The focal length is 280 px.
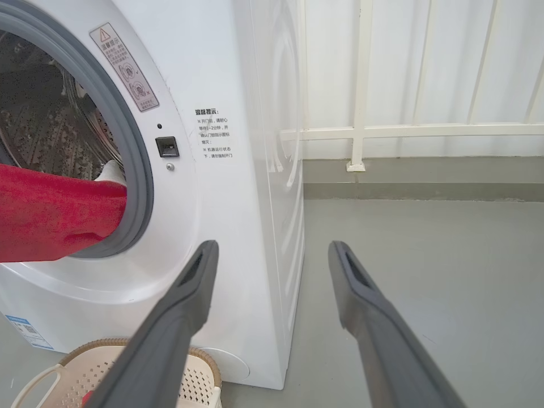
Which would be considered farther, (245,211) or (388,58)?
(388,58)

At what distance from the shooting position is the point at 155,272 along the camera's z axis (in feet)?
1.327

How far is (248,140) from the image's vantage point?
0.269m

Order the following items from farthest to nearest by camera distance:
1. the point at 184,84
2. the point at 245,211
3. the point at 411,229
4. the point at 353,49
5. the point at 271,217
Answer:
the point at 353,49 > the point at 411,229 > the point at 271,217 > the point at 245,211 > the point at 184,84

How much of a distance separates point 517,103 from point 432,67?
1.118 ft

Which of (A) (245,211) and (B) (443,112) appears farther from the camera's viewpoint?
(B) (443,112)

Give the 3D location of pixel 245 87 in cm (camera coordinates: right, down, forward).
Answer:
(-2.4, -10.1, 25.1)

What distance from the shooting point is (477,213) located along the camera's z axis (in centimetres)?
98.1

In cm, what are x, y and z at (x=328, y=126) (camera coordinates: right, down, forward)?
(23.9, -33.1, 123.6)

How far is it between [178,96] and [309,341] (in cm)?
55.1

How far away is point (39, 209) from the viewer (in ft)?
0.907

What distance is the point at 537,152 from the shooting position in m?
1.187

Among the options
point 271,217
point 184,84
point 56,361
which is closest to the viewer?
point 184,84

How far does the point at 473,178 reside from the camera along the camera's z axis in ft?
3.469

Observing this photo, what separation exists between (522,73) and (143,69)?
1.287 metres

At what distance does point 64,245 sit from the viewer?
317mm

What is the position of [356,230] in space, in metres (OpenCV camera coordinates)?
(0.284, 0.091, 0.953)

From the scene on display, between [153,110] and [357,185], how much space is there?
94.7cm

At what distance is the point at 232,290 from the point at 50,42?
0.336 meters

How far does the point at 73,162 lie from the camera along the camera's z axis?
663 mm

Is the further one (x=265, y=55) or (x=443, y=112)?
(x=443, y=112)

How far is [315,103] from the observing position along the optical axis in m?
1.202

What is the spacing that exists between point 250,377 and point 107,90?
1.585ft
